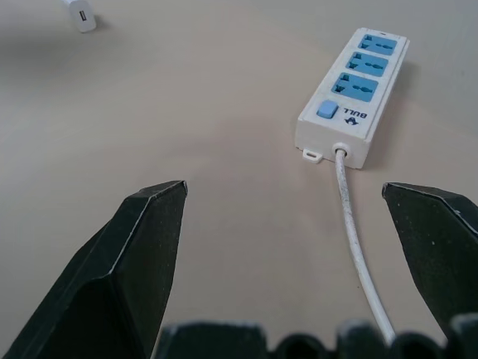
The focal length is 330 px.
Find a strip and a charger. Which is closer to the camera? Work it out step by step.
Strip: pixel (354, 99), depth ≈ 26.5 cm
Charger: pixel (77, 8), depth ≈ 38.6 cm
Comparison: 26.5 < 38.6
Answer: strip
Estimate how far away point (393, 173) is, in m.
0.271
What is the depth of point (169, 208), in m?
0.088
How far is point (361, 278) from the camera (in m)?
0.212
